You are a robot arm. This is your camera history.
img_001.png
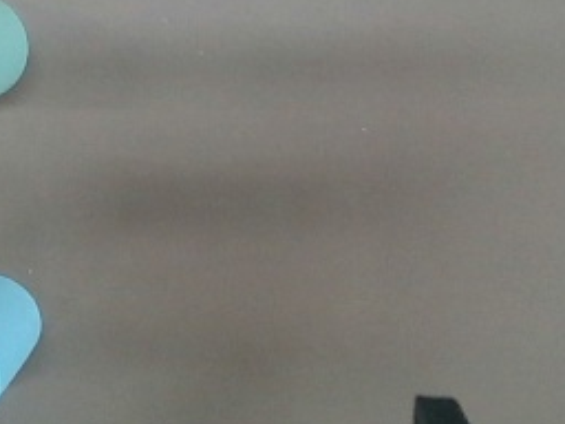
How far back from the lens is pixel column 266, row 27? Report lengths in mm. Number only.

560

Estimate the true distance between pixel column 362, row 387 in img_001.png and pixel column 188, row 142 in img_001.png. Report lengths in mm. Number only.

229

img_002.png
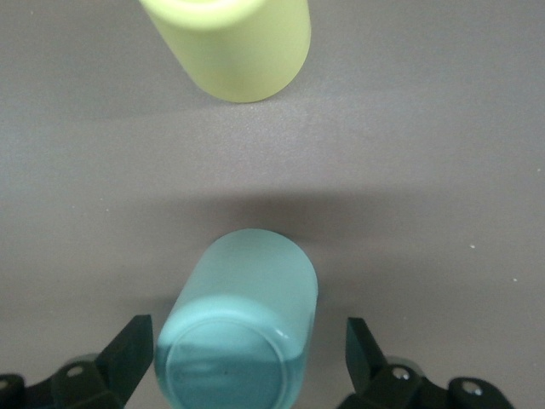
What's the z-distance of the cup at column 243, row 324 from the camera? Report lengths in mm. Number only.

113

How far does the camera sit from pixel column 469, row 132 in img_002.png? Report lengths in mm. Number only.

182

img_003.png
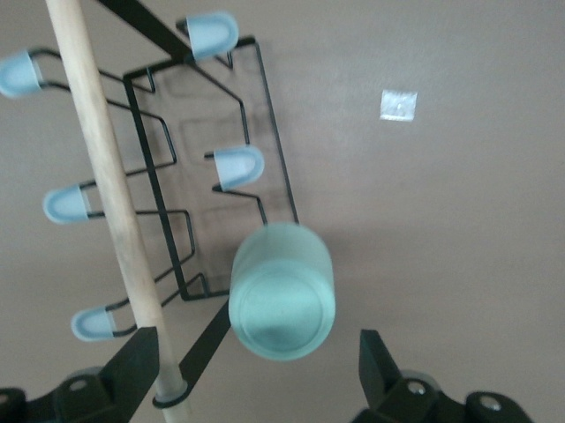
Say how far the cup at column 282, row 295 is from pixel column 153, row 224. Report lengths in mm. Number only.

220

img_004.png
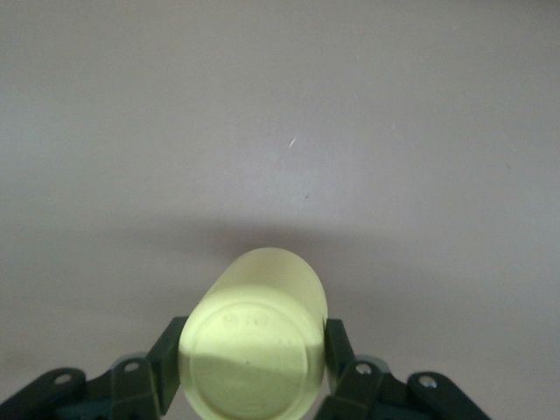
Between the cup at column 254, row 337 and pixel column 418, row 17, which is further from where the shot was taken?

pixel column 418, row 17

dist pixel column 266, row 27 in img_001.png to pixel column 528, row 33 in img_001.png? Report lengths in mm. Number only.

178

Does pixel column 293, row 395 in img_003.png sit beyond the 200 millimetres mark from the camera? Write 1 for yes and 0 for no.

1

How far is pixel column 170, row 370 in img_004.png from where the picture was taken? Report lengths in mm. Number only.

126

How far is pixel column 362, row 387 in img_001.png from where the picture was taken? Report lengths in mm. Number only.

662

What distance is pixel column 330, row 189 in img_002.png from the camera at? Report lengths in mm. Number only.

191

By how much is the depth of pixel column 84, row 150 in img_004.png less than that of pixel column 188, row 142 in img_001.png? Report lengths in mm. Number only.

274

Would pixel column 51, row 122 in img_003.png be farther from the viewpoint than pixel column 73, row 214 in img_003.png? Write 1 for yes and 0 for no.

1

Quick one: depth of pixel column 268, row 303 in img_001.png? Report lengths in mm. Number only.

632

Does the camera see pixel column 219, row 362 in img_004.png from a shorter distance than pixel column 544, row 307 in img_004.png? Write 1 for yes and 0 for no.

1

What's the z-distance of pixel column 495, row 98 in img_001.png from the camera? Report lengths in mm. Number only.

591

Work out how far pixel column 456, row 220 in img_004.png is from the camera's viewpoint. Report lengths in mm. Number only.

311

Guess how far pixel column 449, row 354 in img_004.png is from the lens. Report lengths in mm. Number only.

314

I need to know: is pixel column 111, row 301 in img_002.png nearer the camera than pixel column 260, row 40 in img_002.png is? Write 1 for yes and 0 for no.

0

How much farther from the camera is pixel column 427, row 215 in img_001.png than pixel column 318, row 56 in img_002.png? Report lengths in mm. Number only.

435

